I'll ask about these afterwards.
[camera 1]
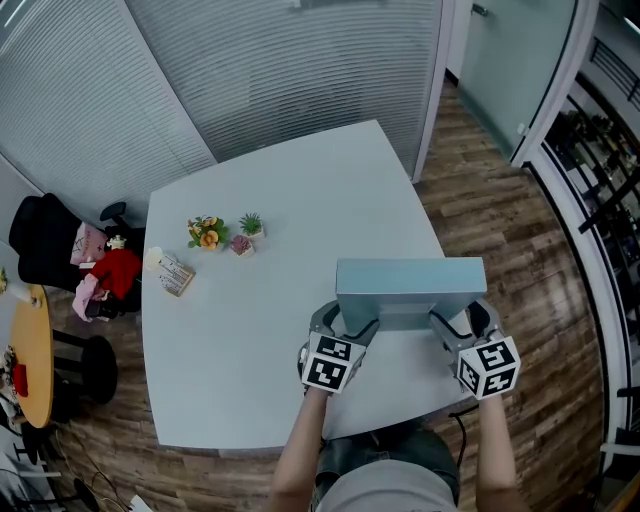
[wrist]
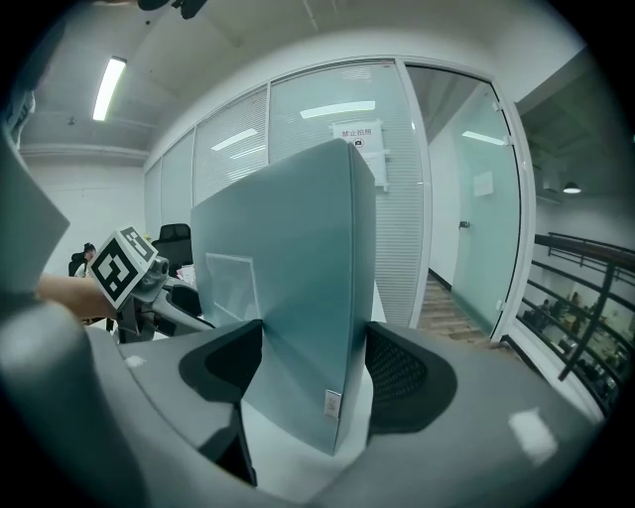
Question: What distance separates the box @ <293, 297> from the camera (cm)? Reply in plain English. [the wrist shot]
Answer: The box @ <293, 297> sits about 7.6 cm away.

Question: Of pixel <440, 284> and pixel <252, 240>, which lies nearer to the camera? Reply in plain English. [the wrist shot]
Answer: Going with pixel <252, 240>.

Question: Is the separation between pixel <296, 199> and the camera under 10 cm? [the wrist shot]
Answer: Yes.

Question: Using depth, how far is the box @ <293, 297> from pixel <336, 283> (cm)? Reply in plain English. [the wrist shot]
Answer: Around 2.7 cm, point to point.

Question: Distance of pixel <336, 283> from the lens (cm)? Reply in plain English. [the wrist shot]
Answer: About 6.3 cm from the camera.

